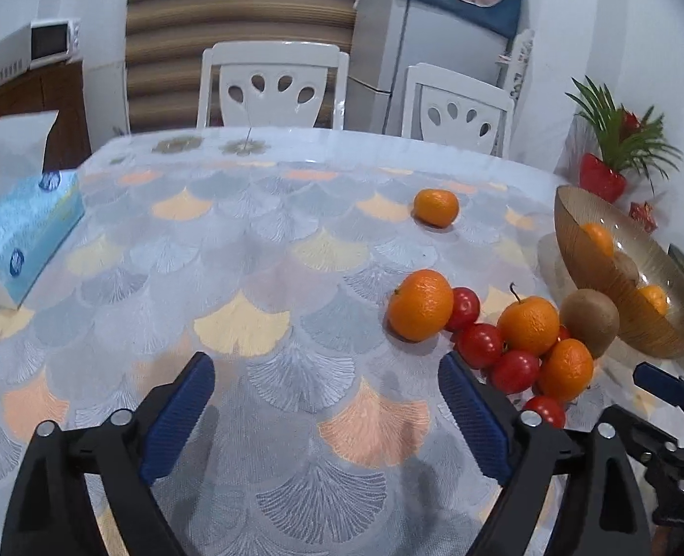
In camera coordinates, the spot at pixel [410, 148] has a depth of 20 inches.
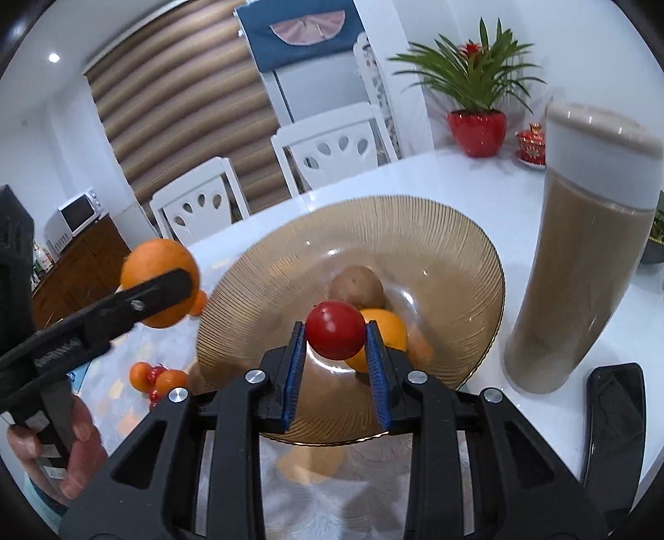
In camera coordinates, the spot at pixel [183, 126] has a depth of 54 inches.
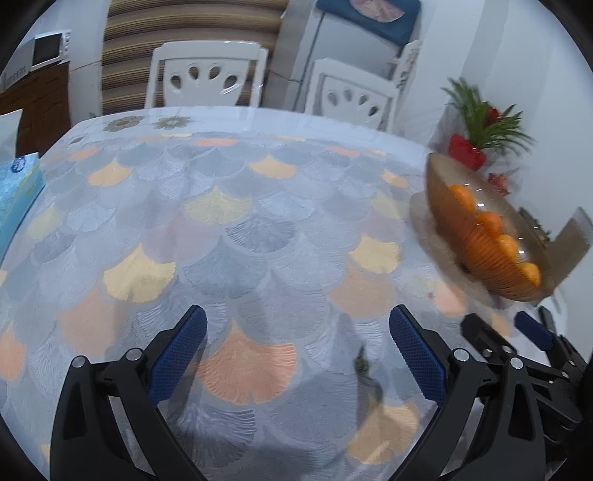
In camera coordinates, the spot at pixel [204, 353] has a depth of 4 inches.
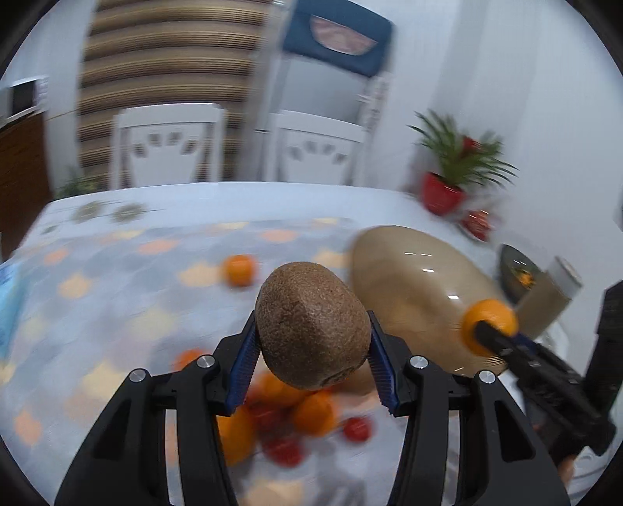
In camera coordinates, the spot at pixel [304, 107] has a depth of 39 inches.
